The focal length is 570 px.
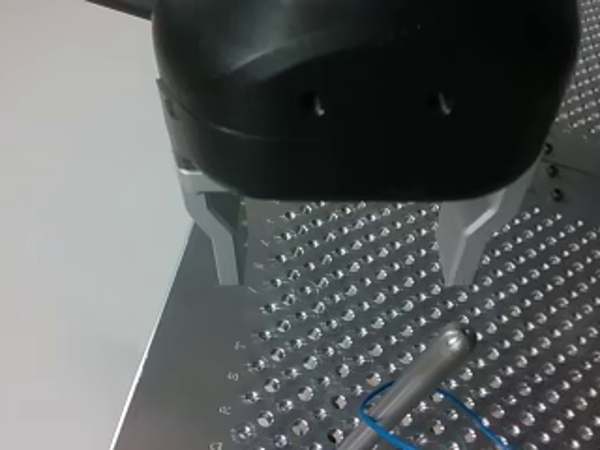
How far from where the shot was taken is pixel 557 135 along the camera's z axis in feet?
1.829

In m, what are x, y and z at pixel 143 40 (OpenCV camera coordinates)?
(-0.149, -0.175, 0.549)

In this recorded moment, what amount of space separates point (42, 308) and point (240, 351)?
116 millimetres

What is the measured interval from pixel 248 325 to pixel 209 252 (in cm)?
5.8

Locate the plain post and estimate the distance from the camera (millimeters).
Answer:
[424, 370], 201 millimeters

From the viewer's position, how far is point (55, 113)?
44.5 cm

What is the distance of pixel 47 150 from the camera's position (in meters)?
0.413

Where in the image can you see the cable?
[385,434]

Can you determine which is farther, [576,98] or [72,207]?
[576,98]

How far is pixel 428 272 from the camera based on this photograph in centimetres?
40.7

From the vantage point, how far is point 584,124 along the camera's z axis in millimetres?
581

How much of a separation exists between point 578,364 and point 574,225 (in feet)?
0.450

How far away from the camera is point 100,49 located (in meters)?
0.523

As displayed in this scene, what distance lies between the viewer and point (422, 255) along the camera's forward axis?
1.363 feet

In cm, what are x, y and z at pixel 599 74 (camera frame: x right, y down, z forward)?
(34.1, -17.2, 65.5)

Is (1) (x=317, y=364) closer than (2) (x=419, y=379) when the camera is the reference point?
No

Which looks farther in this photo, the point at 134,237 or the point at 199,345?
the point at 134,237

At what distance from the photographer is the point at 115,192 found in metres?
0.399

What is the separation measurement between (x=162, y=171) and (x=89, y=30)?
202mm
